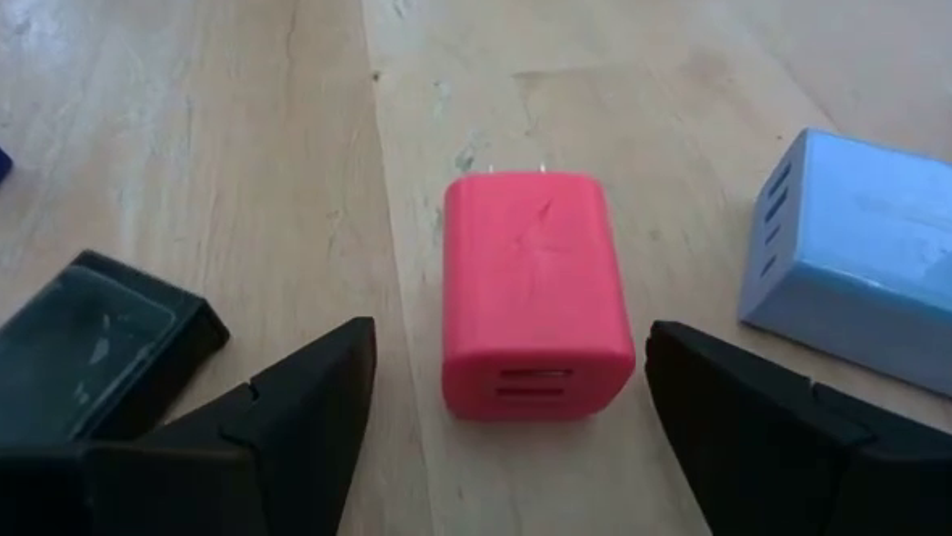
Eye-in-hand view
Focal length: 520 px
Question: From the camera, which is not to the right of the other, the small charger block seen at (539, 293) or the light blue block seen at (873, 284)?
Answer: The small charger block.

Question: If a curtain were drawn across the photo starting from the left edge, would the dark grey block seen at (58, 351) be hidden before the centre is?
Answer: Yes.

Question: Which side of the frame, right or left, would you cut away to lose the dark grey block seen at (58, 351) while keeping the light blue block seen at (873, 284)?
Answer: Left.

